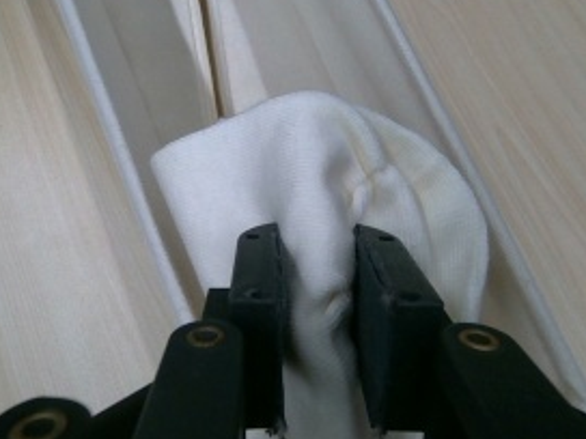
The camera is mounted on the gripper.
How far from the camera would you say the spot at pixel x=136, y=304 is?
Roughly 234 mm.
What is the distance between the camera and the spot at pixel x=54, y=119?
Roughly 256 mm.
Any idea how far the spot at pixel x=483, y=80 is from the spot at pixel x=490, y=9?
Roughly 46 mm.
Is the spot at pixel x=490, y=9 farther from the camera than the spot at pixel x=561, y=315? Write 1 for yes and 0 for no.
1
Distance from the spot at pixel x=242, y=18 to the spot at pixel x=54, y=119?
Roughly 119 mm.
